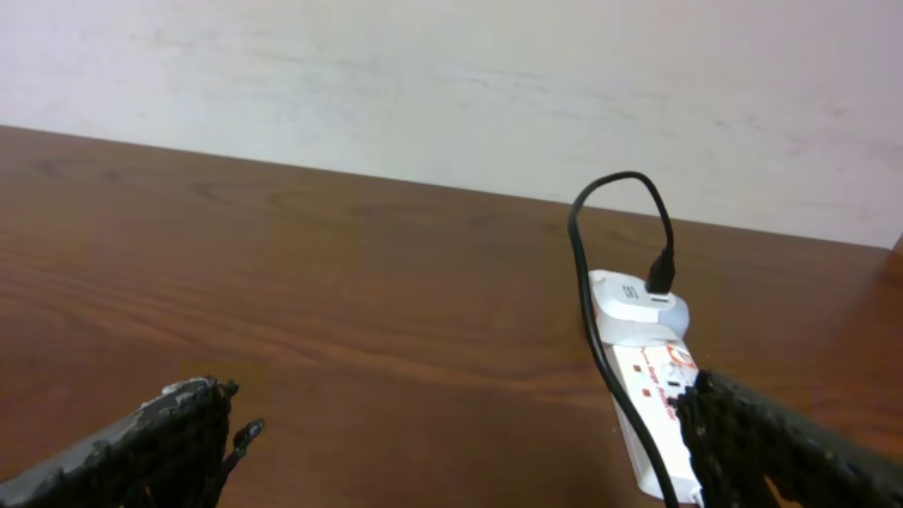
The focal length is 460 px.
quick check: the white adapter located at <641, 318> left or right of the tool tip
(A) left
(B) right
B
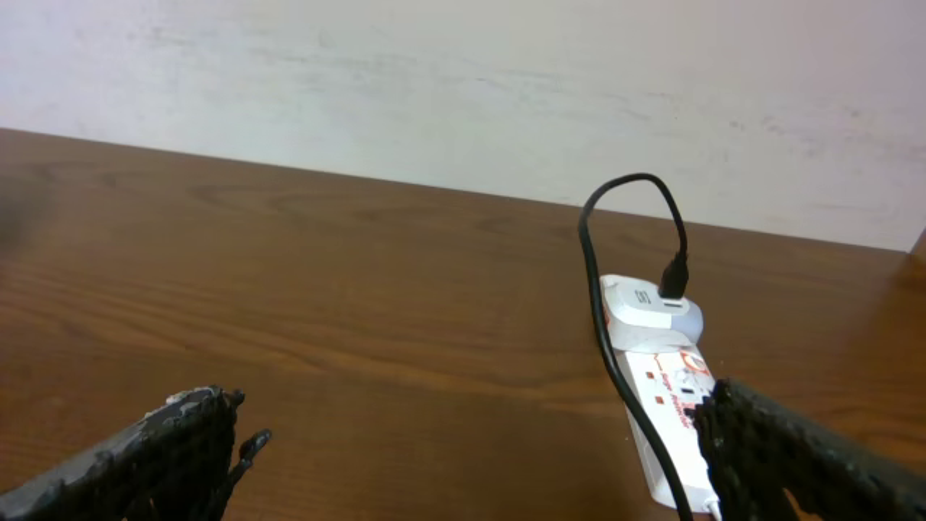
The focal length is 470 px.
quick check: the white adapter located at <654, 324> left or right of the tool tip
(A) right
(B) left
A
